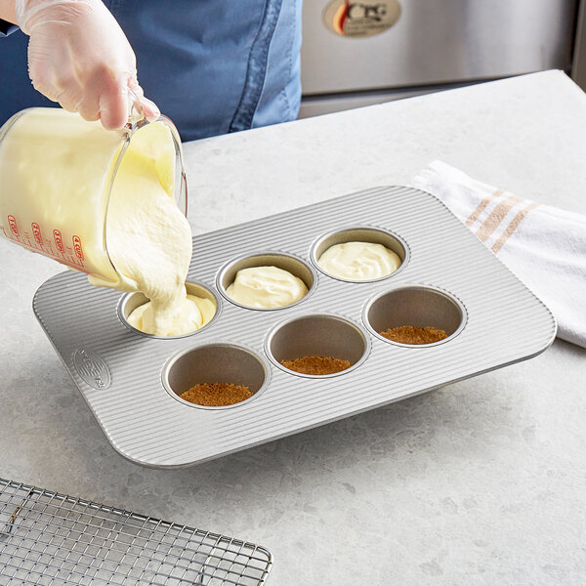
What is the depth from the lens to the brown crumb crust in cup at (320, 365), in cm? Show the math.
Edge pixels: (282, 365), (351, 365)
True size across the line of sight: about 9.4 cm
Apparent size = 351 - 282 = 69 px
Focal length: about 780 px
Depth = focal length * true size / apparent size = 780 * 9.4 / 69 = 106.3 cm
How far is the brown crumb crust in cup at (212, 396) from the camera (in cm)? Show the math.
Edge pixels: (180, 394), (253, 394)
True size across the line of sight: about 9.5 cm
Apparent size = 253 - 180 = 73 px
Depth = focal length * true size / apparent size = 780 * 9.5 / 73 = 101.5 cm
